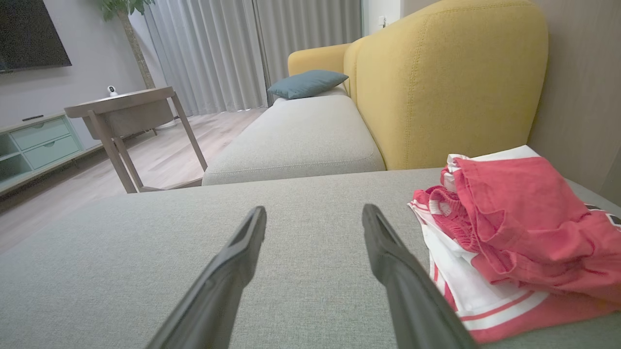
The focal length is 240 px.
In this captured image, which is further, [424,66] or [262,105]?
[262,105]

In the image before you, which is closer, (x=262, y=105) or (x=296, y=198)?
(x=296, y=198)

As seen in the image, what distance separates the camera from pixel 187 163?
1.859 metres

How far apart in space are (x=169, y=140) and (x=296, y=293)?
287.6 cm

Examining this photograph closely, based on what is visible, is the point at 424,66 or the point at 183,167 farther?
the point at 183,167

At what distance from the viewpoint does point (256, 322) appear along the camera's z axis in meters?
0.231

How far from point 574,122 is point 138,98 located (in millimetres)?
1374

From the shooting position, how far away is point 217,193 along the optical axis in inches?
19.22

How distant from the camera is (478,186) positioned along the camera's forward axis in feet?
0.745

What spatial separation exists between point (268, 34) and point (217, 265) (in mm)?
3963

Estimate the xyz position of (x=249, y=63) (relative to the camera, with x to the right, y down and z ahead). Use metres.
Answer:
(-0.905, -1.909, 3.467)

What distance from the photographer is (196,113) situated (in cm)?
390.5

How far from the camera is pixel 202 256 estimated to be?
0.316m

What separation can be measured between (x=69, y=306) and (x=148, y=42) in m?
4.303

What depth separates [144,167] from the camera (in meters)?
1.909

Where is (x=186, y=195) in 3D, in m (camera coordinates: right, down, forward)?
(-0.264, 0.003, 0.504)

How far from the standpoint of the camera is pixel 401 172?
0.478 metres

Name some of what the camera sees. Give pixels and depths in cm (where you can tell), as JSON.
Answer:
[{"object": "low pale-green sideboard", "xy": [39, 140]}, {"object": "blue pillow", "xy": [308, 83], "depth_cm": 166.6}, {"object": "dark screen", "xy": [29, 33]}]
